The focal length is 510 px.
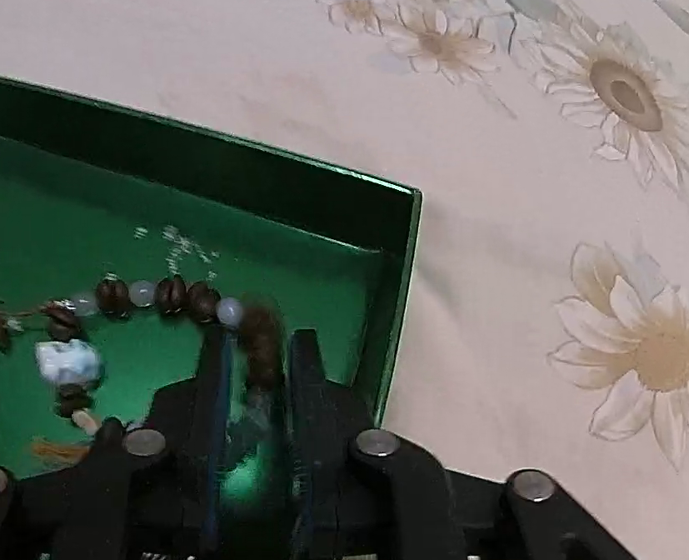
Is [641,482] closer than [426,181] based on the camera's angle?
Yes

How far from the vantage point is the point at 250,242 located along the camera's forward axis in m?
0.16

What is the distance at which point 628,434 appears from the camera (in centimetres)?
15.1

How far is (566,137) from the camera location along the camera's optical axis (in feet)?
0.70

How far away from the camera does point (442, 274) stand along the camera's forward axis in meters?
0.17

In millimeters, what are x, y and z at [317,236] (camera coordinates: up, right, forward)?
(14, -9, 169)

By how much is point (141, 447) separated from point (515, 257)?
141 mm

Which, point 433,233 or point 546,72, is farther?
point 546,72

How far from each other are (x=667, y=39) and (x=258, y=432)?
38.7cm

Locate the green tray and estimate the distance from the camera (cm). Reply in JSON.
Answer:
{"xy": [402, 242], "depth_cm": 14.7}

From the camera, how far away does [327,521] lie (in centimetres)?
7.1

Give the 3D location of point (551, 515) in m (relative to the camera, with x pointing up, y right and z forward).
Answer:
(-0.037, 0.033, 0.070)

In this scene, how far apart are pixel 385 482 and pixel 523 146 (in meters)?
0.17

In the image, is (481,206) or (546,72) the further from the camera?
(546,72)

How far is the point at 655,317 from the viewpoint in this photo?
6.90 inches

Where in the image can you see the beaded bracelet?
(163,296)

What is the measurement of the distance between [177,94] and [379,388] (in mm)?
139

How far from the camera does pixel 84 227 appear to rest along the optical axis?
15.4 centimetres

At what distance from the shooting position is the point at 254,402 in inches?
5.50
